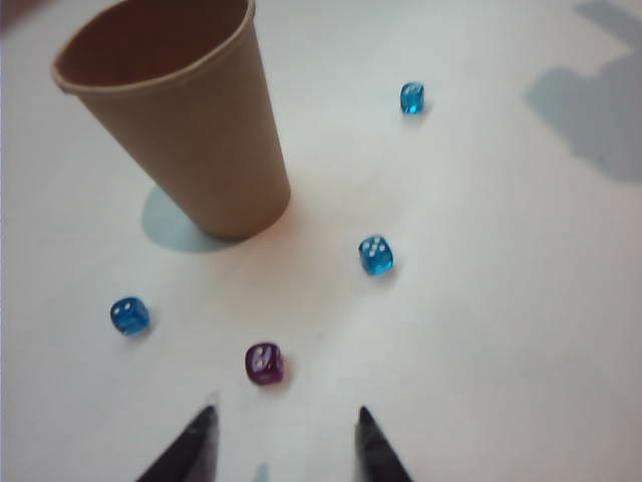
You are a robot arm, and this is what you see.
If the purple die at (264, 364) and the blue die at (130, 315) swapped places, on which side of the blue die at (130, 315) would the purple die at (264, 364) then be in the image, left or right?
left
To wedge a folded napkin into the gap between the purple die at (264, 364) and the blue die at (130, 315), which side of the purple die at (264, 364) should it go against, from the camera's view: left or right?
left
